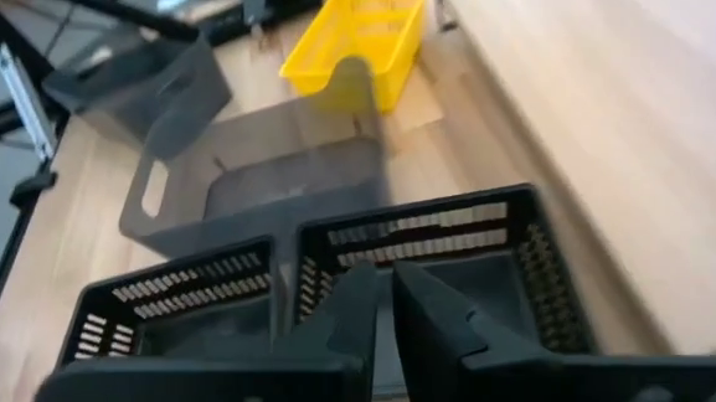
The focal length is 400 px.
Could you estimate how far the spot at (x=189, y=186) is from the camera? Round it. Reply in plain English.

In camera coordinates, the spot at (x=189, y=186) has a depth of 37 cm.

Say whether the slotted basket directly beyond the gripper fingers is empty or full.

It looks empty.

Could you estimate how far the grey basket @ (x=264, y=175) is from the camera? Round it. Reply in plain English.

Relative to the camera, the grey basket @ (x=264, y=175) sits at a depth of 39 cm.

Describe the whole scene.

Several baskets and bins sit on a light wooden surface, seen at a tilt from just behind a dark gripper. Two black slotted baskets are nearest, with a translucent grey bin behind them and another grey bin and a yellow basket farther back. The picture is somewhat blurry, and a plain pale wooden surface fills the right side.

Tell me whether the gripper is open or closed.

The gripper looks closed or very nearly closed, with its fingertips close together.

